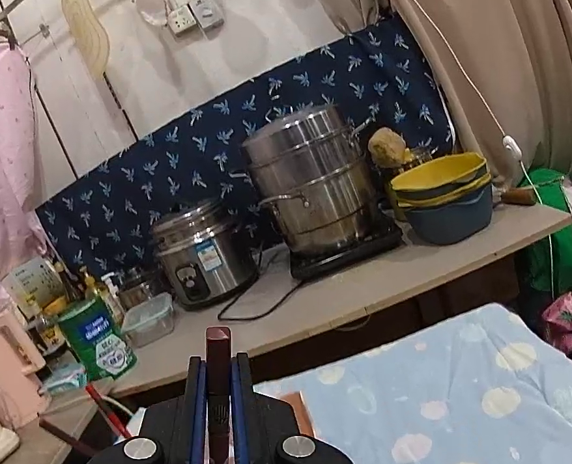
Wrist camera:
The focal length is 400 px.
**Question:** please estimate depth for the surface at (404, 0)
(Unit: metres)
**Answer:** It's roughly 1.003 m from the lens.

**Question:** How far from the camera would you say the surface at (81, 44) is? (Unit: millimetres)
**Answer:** Approximately 1094 mm.

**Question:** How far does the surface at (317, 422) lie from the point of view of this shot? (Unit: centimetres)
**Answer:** Roughly 50.1 cm from the viewpoint.

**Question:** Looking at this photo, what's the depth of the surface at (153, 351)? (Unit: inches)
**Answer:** 36.1 in, roughly.

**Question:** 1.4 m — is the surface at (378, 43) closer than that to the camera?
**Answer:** Yes.

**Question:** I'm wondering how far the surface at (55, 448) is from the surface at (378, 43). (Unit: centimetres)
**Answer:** ~132.8 cm

